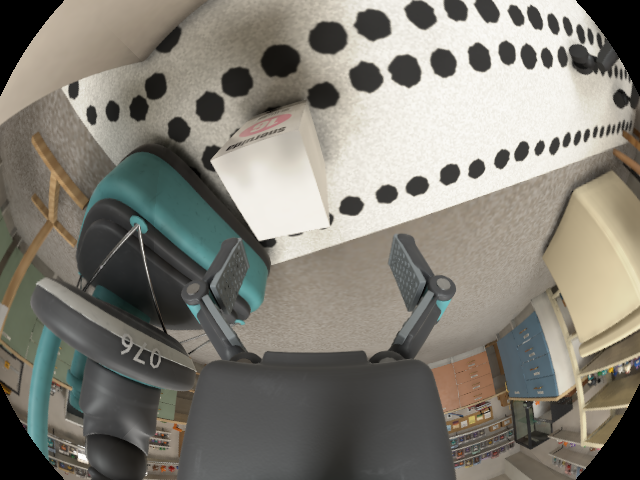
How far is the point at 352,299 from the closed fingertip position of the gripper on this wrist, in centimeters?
59.8

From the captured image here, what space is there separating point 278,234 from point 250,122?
153mm

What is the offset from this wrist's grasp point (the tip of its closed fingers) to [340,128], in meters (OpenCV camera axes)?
(0.032, -0.174, 0.150)

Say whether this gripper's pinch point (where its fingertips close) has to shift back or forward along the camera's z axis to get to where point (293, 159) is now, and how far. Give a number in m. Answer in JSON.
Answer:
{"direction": "forward", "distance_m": 0.033}

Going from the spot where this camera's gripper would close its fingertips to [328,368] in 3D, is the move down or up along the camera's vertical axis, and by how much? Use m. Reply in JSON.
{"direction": "down", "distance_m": 0.029}

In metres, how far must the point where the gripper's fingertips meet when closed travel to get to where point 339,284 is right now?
0.50

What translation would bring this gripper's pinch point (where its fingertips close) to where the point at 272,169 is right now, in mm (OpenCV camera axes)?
(-40, -69, 39)

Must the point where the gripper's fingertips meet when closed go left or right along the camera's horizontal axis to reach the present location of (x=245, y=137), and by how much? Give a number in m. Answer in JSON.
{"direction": "left", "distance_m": 0.071}

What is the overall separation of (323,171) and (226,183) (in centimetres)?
13.8

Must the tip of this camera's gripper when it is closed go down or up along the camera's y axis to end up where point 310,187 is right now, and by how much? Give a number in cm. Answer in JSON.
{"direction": "up", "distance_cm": 5.5}

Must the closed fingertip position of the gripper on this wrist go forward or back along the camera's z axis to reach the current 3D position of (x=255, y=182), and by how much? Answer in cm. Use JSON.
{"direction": "forward", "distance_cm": 4.8}

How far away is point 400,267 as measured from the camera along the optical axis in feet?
0.38

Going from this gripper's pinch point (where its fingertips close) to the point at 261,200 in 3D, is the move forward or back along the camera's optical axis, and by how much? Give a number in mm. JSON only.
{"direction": "forward", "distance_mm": 63}

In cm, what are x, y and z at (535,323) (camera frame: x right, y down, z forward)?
(163.3, 63.3, 90.5)

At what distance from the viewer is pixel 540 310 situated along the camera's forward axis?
0.90m

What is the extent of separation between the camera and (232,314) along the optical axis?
353mm

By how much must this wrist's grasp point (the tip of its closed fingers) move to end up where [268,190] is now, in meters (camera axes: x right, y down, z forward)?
(-0.047, -0.053, 0.055)

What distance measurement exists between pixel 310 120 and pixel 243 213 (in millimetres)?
149

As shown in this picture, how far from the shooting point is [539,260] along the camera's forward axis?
597 mm

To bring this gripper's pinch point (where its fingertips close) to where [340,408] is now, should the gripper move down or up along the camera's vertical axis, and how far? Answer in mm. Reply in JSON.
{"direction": "down", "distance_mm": 34}
